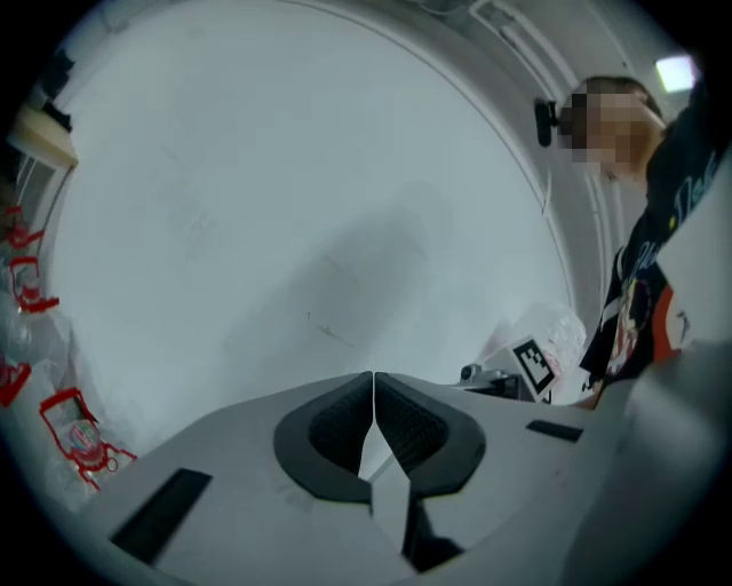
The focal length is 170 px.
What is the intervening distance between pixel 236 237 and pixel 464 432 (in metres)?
0.427

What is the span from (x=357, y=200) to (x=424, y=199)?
0.653 ft

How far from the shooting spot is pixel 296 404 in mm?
68

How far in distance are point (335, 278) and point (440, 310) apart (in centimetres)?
30.5

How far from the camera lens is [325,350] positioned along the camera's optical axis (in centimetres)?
36.8

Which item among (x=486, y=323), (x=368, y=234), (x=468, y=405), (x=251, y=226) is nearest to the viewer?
(x=468, y=405)

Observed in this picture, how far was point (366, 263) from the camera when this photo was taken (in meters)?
0.392

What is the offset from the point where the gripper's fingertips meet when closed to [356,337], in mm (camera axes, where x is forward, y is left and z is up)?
(280, 31, -51)

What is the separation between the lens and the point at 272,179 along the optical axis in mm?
315

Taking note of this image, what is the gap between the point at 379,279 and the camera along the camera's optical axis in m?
0.403

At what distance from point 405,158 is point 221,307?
1.955 feet

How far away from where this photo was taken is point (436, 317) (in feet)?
1.510

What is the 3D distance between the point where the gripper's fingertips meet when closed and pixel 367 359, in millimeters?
312

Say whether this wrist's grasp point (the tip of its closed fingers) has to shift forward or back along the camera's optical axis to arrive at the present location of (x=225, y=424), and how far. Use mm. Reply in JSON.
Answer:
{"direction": "back", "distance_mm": 63}

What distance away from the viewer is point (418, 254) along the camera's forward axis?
0.434 metres

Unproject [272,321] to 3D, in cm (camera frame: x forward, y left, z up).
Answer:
(33.1, 19.4, -6.1)

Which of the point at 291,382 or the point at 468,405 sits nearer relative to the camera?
the point at 468,405

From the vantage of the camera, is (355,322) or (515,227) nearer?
(355,322)

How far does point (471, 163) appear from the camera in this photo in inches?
19.79

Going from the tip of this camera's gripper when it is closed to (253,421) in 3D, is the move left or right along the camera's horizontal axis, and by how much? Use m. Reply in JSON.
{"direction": "left", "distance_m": 0.053}

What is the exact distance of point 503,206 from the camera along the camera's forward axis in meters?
0.560

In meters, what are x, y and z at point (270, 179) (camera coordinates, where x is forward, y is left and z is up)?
(0.313, 0.211, 0.249)

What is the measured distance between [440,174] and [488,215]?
245mm

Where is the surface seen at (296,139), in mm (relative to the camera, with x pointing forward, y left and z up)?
(323, 169, 373)

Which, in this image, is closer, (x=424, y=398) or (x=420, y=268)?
(x=424, y=398)

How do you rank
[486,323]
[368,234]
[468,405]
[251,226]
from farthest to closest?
[486,323] > [368,234] > [251,226] > [468,405]

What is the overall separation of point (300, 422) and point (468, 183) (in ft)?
2.369
